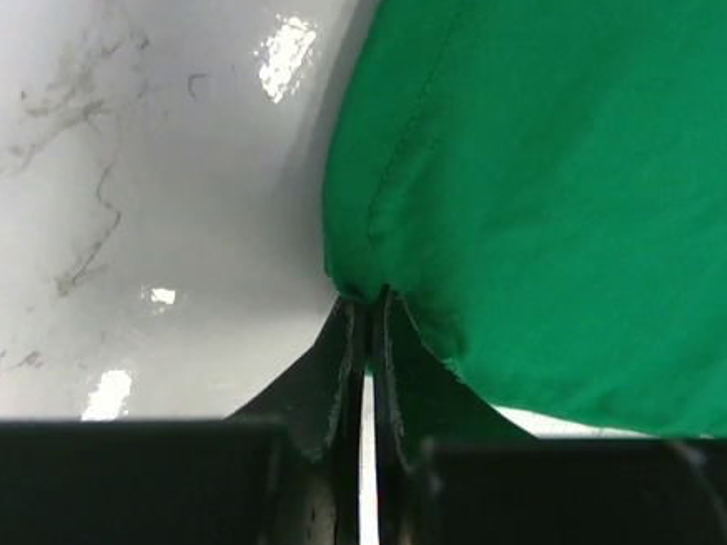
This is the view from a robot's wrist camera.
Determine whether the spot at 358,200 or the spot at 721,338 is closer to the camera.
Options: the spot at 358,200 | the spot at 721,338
the spot at 358,200
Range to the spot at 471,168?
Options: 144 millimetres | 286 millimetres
144 millimetres
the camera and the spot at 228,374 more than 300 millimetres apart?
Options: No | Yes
No
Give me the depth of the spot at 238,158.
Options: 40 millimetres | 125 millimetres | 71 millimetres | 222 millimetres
125 millimetres
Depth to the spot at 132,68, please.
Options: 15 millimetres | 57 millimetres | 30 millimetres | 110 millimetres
110 millimetres
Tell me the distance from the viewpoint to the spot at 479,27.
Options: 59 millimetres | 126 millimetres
126 millimetres
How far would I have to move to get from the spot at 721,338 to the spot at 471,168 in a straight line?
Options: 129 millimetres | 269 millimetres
129 millimetres
